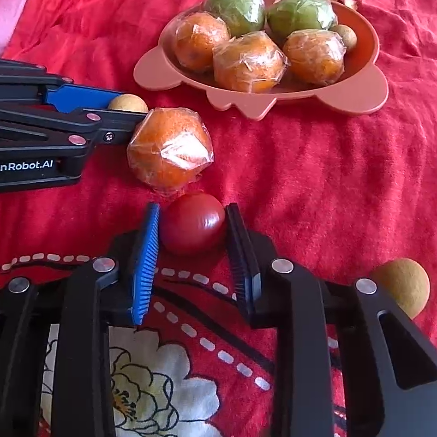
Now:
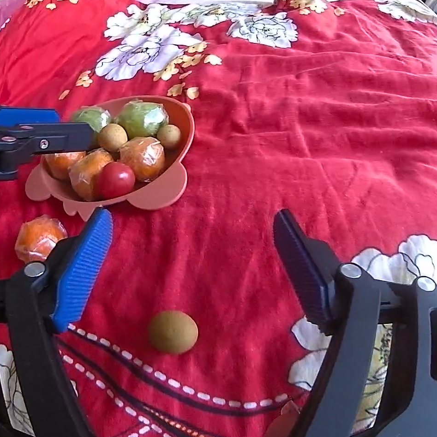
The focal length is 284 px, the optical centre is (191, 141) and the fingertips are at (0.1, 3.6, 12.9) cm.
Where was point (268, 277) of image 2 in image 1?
out of view
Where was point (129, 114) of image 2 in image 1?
[296, 3]
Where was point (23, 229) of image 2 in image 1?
[152, 117]
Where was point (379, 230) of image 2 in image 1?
out of view
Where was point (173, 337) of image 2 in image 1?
[419, 294]
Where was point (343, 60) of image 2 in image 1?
out of view
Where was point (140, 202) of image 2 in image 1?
[334, 102]
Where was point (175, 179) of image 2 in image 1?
[373, 83]
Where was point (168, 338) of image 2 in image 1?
[415, 295]
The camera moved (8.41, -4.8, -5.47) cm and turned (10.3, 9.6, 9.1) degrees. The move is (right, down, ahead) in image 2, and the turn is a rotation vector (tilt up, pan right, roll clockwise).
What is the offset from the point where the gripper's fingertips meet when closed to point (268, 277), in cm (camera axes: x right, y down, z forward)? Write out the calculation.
In image 1: out of view, so can't triangulate
Depth ≈ 14.5 cm
Right of the camera ≈ 4.4 cm
Down from the camera ≈ 7.7 cm
From the fingertips = (right, down, depth) - fingertips = (4.4, 7.7, 14.5) - (0.1, 3.6, 12.9) = (4.3, 4.1, 1.6) cm
Between the fingers? no
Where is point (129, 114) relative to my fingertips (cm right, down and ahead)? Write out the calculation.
In image 1: (296, 3)
Lens distortion: too large to triangulate
Depth ≈ 24.8 cm
Right of the camera ≈ -5.6 cm
Down from the camera ≈ -2.4 cm
From the fingertips = (right, down, depth) - fingertips = (-5.6, -2.4, 24.8) - (0.1, 3.6, 12.9) = (-5.7, -6.0, 11.9) cm
Between the fingers? no
